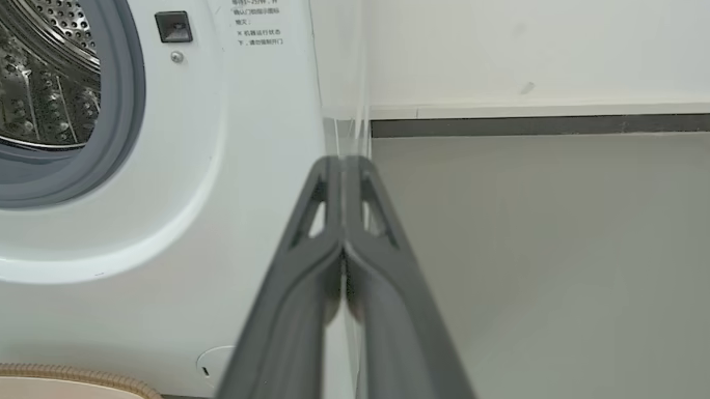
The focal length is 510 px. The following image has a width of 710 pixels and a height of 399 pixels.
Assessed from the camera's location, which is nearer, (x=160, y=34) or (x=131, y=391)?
(x=160, y=34)

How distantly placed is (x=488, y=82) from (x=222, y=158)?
2.357ft

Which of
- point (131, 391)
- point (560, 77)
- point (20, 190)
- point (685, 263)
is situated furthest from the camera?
point (560, 77)

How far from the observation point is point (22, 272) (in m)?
0.509

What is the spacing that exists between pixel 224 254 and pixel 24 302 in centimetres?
24.7

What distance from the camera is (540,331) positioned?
701 mm

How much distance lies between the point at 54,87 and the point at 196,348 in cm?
44.9

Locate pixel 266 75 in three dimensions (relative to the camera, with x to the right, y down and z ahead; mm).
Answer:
(-60, -84, 337)

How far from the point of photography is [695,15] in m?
0.852

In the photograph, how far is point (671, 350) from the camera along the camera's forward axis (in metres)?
0.662

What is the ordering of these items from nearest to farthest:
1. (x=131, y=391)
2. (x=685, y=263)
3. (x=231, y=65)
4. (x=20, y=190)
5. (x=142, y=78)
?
(x=231, y=65), (x=142, y=78), (x=20, y=190), (x=131, y=391), (x=685, y=263)

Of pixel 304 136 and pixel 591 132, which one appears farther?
pixel 591 132

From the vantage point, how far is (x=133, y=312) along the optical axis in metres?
0.521

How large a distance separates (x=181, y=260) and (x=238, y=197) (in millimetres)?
100

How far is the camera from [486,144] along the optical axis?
1.031 meters

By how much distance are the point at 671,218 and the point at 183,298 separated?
2.457ft

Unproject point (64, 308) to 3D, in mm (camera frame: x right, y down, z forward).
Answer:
(-300, 112, 529)

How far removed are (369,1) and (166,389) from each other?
0.679m

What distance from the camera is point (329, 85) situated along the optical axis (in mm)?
385

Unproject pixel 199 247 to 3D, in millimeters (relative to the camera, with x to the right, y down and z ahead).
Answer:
(-136, 41, 450)

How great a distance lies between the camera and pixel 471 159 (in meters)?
0.997

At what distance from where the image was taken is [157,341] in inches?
21.81
